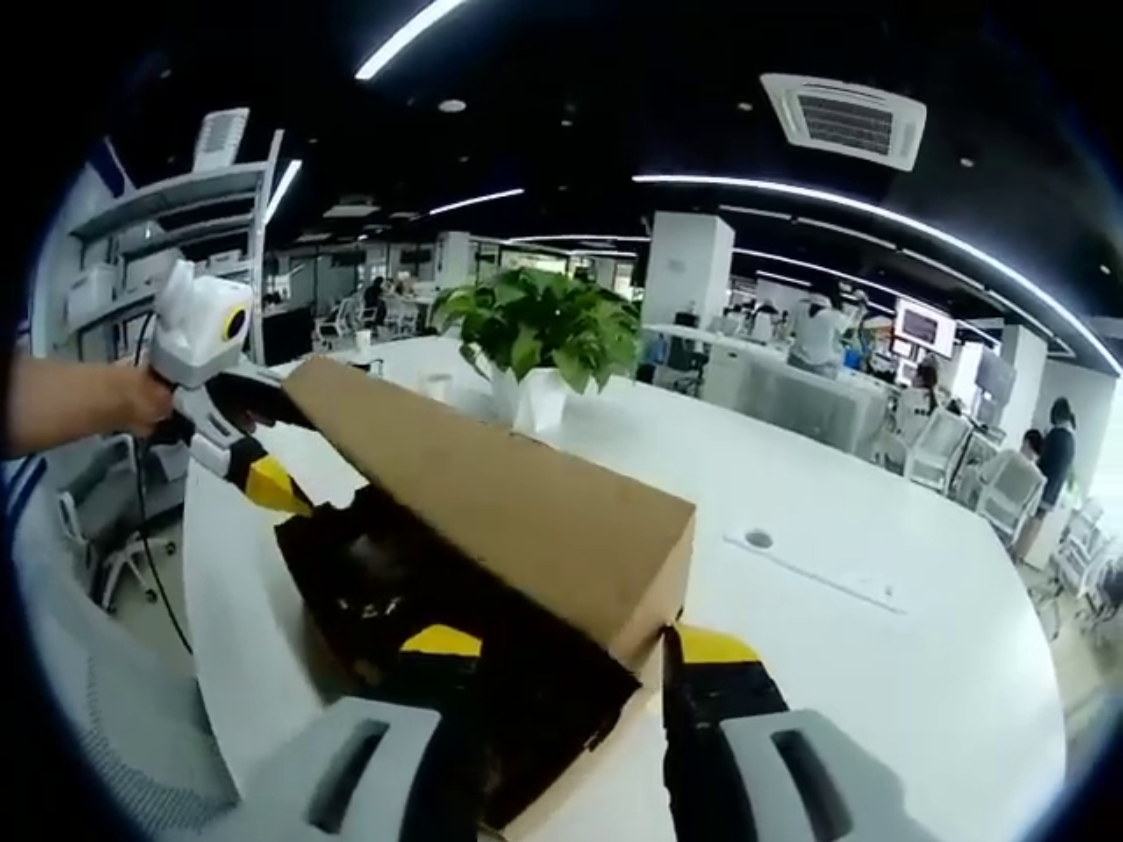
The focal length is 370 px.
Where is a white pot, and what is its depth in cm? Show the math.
Pixel: (532, 404)
Edges: (495, 400), (564, 400)
Apparent size = 564 - 495 = 69 px
True size ~ 13.1 cm
Distance = focal length * true size / apparent size = 370 * 13.1 / 69 = 70.2 cm
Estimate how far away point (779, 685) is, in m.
0.245
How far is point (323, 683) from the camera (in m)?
0.200
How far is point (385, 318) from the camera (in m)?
4.700
